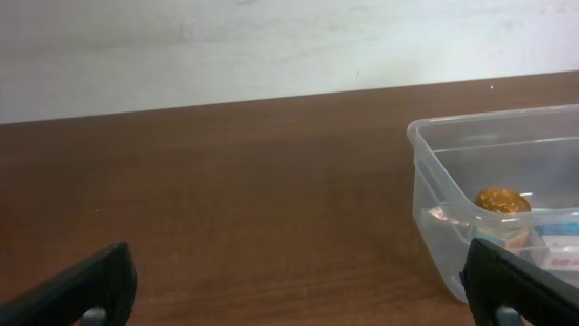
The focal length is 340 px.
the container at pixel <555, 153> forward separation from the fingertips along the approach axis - 0.221 m
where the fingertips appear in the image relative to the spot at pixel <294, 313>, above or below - above
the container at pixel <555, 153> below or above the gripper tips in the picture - above
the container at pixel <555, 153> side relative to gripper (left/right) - right
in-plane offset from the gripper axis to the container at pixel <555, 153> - 0.247 m to the right, then 0.087 m down
